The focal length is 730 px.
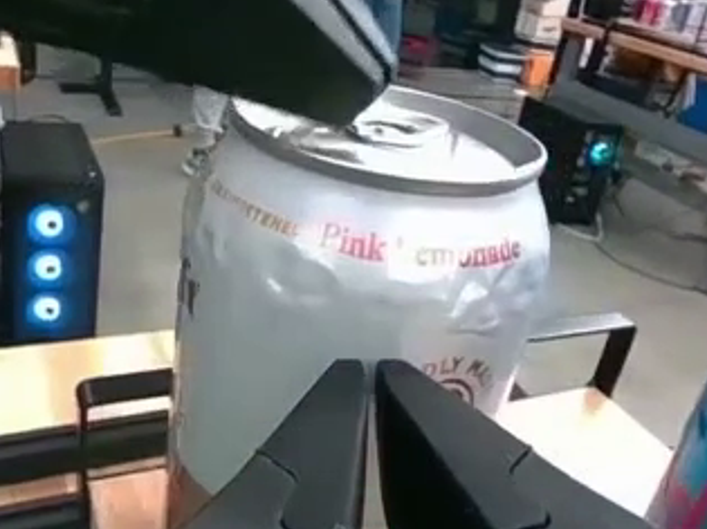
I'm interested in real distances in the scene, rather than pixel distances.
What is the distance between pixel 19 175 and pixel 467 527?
1771mm

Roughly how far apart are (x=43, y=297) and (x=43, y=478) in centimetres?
151.3

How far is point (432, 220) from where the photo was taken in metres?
0.109

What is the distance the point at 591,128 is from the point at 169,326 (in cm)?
201.8

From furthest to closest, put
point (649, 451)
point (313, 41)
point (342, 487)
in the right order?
point (649, 451)
point (313, 41)
point (342, 487)

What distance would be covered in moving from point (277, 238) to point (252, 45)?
2.8cm

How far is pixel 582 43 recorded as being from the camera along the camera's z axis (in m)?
3.544

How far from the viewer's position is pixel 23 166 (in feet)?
5.495

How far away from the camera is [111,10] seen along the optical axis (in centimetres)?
10.2

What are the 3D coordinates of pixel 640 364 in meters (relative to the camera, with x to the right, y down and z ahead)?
(0.883, 0.308, 2.294)

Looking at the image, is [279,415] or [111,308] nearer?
[279,415]

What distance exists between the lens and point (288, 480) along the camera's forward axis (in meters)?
0.068

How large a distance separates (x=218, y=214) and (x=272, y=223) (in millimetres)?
10

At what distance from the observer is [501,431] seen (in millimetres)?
80

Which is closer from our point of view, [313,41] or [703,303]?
[313,41]

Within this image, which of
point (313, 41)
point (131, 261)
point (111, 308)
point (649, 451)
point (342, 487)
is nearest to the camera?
point (342, 487)

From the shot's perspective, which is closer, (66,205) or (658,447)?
(658,447)

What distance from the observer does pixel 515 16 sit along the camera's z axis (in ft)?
17.679

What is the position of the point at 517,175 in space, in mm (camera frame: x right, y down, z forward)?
(26, -14, 118)

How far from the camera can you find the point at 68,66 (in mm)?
4128

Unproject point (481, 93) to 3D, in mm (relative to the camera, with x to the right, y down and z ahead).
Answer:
(832, -1128, 4849)

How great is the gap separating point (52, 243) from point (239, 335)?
1754 mm

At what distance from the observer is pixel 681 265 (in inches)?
118.86
